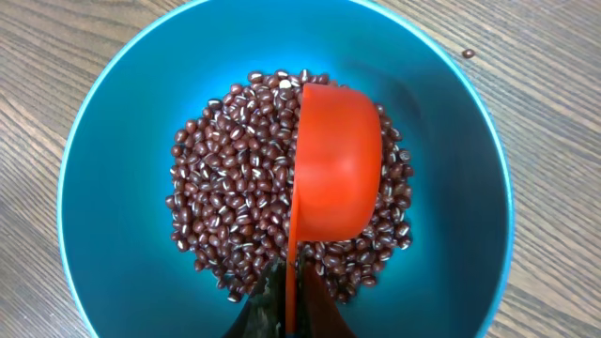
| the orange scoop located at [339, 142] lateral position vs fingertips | 1.3 cm to the right. |
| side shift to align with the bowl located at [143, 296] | 7.1 cm to the left. |
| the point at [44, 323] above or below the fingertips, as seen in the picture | Below. |
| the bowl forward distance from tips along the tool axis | 3.0 cm. |
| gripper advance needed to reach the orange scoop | 2.0 cm. |
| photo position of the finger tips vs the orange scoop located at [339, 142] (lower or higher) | Lower. |
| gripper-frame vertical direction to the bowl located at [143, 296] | Down. |
